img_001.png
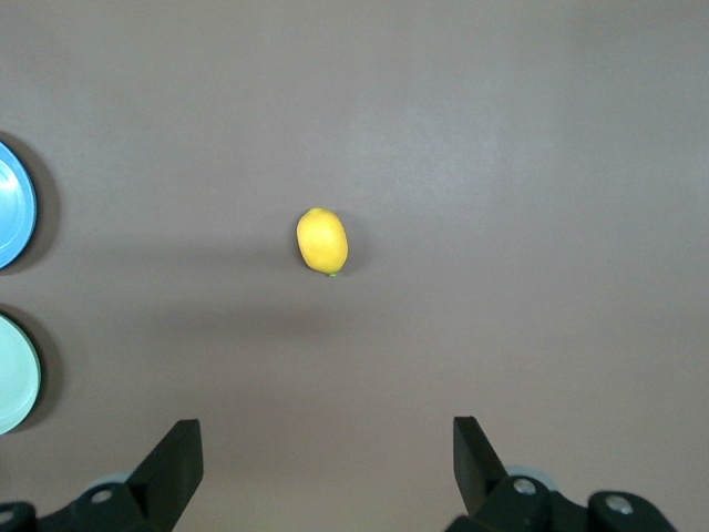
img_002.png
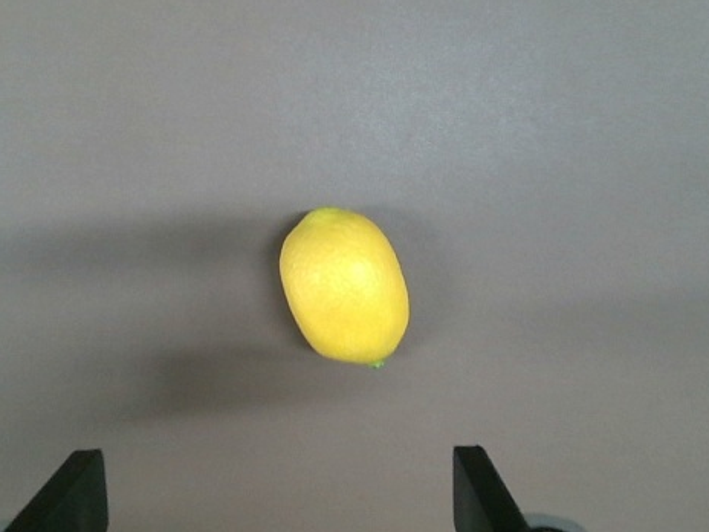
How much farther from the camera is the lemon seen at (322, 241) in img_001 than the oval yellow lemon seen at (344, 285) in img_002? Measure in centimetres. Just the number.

25

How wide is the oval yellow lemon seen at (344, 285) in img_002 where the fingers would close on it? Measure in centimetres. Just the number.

6

